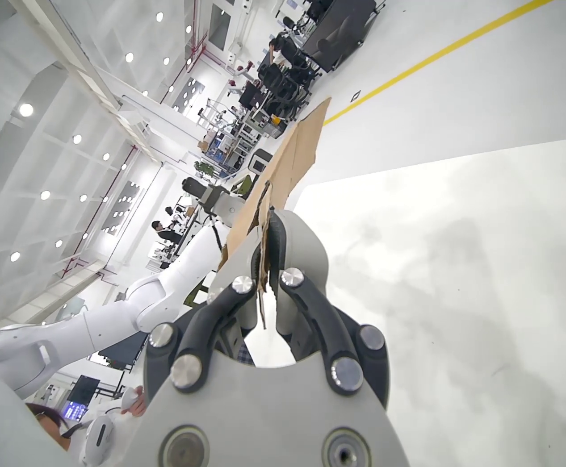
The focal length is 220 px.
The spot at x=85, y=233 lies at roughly 5.5 meters from the camera.
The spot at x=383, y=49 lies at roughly 2.1 meters from the camera.
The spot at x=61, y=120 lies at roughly 3.5 meters from the camera.
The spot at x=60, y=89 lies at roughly 3.2 meters from the camera.
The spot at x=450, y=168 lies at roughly 0.4 meters from the camera.
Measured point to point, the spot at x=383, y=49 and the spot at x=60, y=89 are 5.3 meters apart.
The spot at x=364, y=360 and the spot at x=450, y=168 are 0.4 meters apart.
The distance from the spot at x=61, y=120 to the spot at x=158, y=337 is 5.9 meters.
